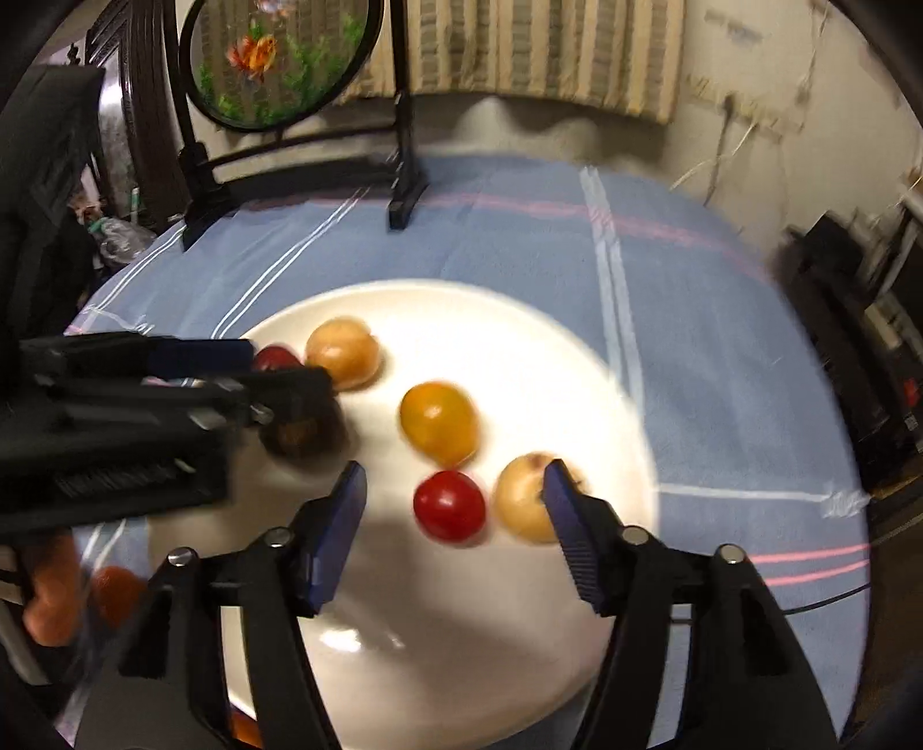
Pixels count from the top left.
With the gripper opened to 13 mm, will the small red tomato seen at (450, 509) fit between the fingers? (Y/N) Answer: N
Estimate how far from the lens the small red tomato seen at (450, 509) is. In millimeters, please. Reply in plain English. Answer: In camera coordinates, the small red tomato seen at (450, 509) has a depth of 136 mm.
